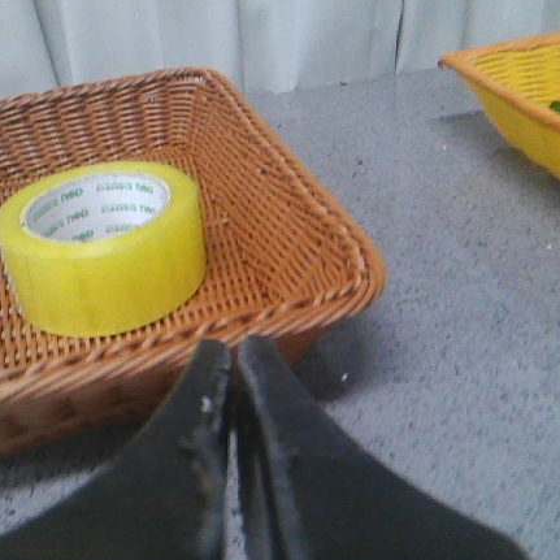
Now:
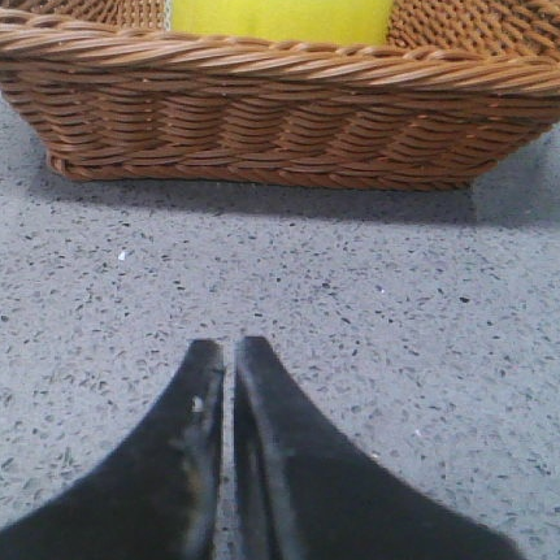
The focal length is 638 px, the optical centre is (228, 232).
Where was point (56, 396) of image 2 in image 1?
out of view
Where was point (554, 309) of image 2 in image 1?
hidden
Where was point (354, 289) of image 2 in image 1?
hidden
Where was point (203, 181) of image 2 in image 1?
[74, 433]
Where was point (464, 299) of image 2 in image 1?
hidden
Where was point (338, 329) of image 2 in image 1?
out of view
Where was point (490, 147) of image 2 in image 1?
[294, 351]
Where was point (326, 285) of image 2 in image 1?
hidden
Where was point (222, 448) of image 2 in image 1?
on the gripper
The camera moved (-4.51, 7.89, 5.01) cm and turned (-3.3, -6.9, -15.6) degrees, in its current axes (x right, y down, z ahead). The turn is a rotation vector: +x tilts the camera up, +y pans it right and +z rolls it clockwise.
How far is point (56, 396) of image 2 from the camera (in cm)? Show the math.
In image 1: out of view, so can't triangulate
Depth ≈ 16.7 cm
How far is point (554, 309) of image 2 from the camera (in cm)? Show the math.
In image 1: hidden, so can't triangulate
Depth ≈ 21.1 cm
